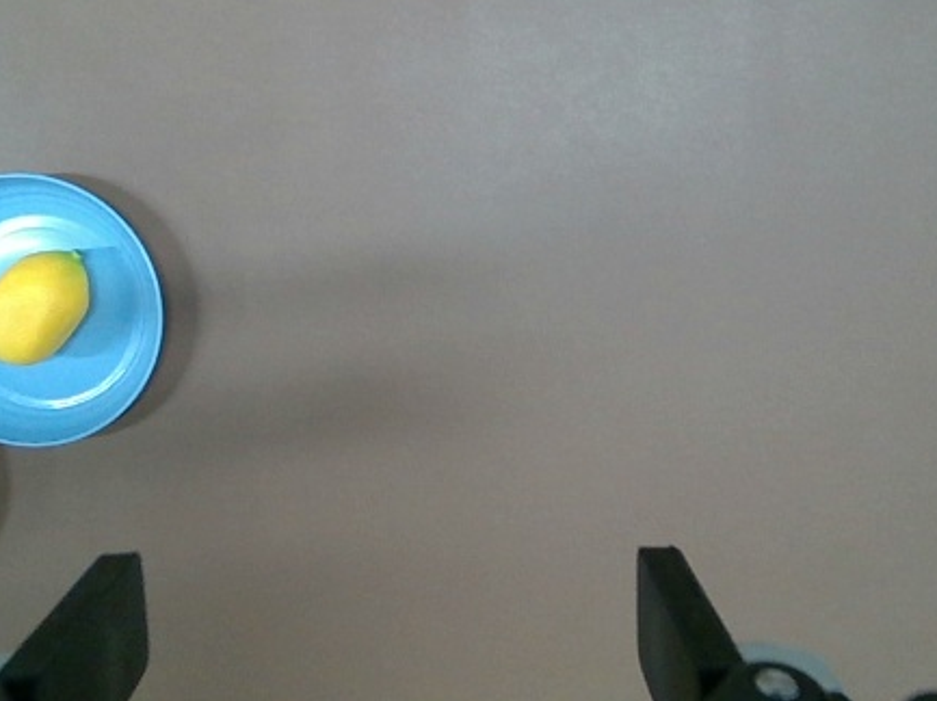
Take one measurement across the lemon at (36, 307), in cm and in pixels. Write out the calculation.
Real size ~ 5.8 cm
Opposite edges: (4, 275), (69, 339)
Apparent size = sqrt((69 - 4)**2 + (339 - 275)**2) = 91 px
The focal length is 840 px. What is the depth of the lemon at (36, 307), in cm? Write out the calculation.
Distance from the camera = focal length * real size / apparent size = 840 * 5.8 / 91 = 53.5 cm
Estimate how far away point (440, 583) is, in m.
0.612
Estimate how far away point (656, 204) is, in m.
0.583
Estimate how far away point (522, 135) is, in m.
0.583
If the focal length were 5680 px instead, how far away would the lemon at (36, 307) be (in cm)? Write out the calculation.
Distance from the camera = focal length * real size / apparent size = 5680 * 5.8 / 91 = 362.0 cm
